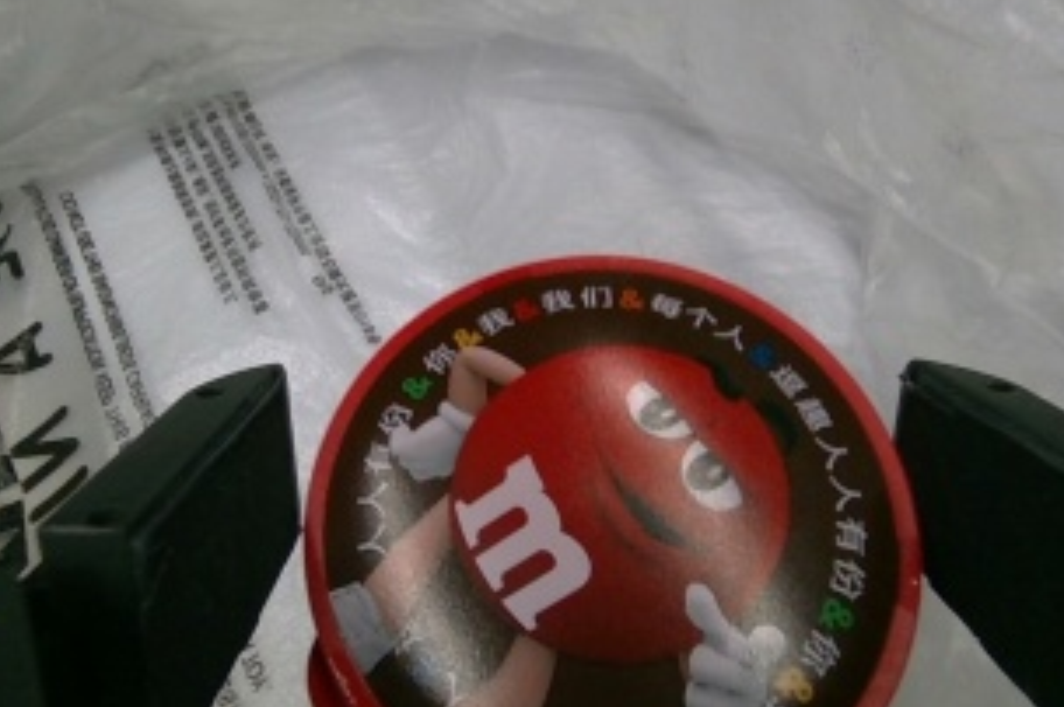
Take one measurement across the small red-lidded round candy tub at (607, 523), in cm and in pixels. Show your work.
Physical span: about 5.9 cm
Edges: (309, 516), (911, 508)
Span in the image = sqrt((911 - 309)^2 + (516 - 508)^2) = 602 px
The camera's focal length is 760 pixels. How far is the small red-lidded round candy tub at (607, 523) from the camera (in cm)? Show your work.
Depth = focal length * physical span / span in the image = 760 * 5.9 / 602 = 7.4 cm
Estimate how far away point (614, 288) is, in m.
0.090
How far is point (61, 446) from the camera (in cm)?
16.3
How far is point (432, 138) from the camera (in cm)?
20.2
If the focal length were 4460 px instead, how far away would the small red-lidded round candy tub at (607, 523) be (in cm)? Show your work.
Depth = focal length * physical span / span in the image = 4460 * 5.9 / 602 = 43.7 cm
